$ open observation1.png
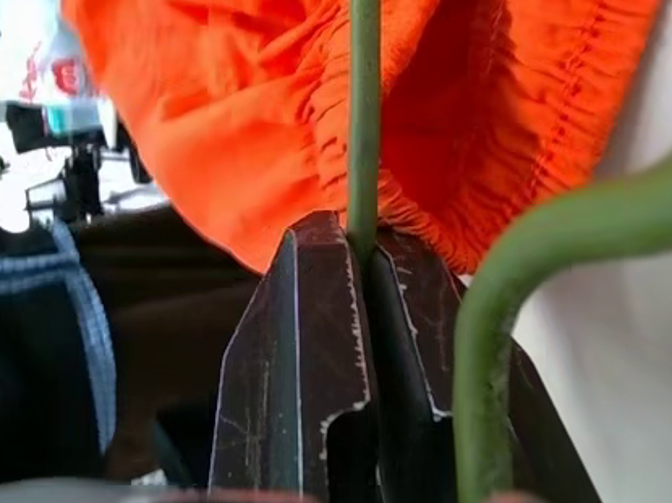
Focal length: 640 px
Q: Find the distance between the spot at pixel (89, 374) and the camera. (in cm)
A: 62.9
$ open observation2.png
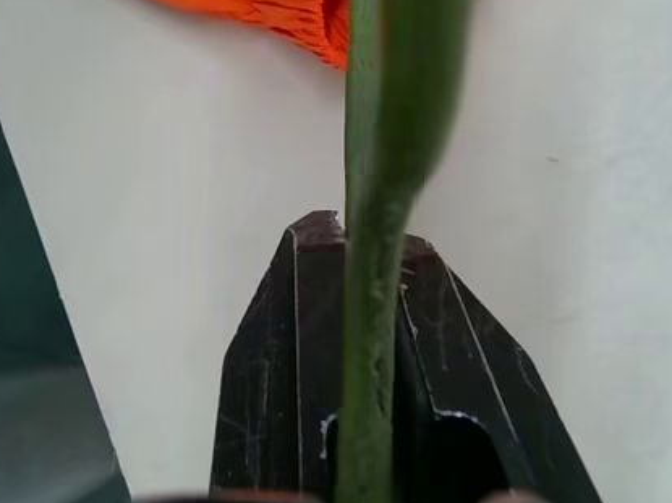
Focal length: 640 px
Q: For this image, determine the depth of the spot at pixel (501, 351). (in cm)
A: 6.8
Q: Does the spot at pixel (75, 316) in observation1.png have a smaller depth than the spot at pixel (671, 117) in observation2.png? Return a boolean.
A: false
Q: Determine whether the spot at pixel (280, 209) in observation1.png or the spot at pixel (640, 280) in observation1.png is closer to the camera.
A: spot at pixel (640, 280) in observation1.png
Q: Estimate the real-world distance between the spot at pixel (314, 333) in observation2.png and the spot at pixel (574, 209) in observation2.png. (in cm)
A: 15.1
